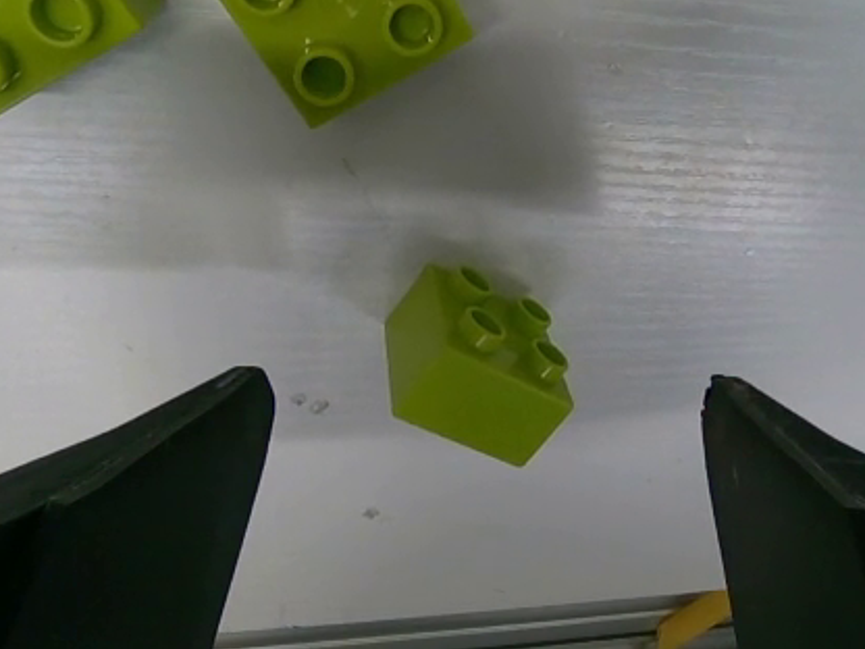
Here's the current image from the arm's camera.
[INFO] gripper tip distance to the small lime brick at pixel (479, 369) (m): 0.006
